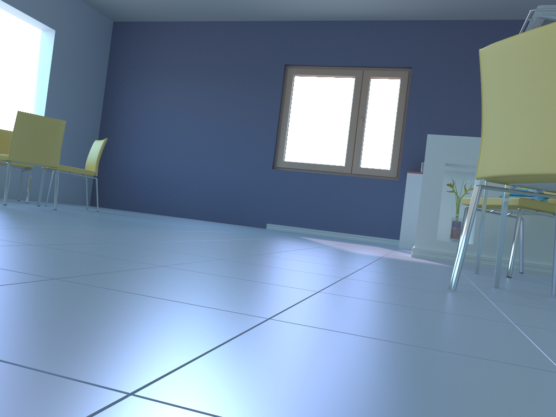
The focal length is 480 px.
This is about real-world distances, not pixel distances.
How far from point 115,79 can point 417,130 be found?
3.97m

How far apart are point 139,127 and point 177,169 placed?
80 cm

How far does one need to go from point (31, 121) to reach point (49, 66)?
2.32m

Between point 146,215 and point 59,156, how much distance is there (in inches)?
65.1

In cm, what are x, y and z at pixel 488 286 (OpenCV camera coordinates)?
(73, 27, 168)

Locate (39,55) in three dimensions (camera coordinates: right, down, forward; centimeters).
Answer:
(-276, -178, 558)

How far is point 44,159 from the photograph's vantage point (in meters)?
3.69

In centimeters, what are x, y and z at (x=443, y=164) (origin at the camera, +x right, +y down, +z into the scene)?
(105, -28, 307)

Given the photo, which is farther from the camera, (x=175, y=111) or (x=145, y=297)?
(x=175, y=111)

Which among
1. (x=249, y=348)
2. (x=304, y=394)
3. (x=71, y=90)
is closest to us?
(x=304, y=394)

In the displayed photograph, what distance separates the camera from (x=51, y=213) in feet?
10.2

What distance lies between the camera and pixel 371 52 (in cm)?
545

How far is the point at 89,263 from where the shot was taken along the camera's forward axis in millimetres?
1061

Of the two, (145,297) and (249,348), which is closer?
(249,348)

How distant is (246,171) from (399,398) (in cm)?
543

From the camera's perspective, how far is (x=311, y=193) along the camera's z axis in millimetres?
5566

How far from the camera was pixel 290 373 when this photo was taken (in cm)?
47

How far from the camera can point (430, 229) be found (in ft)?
10.1

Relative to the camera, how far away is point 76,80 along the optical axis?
5.95 metres

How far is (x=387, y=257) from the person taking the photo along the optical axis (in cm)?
271

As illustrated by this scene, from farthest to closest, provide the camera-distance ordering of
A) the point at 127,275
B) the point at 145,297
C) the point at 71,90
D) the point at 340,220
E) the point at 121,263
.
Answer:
1. the point at 71,90
2. the point at 340,220
3. the point at 121,263
4. the point at 127,275
5. the point at 145,297

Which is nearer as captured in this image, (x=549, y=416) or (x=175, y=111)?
(x=549, y=416)

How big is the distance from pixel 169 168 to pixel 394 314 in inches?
217
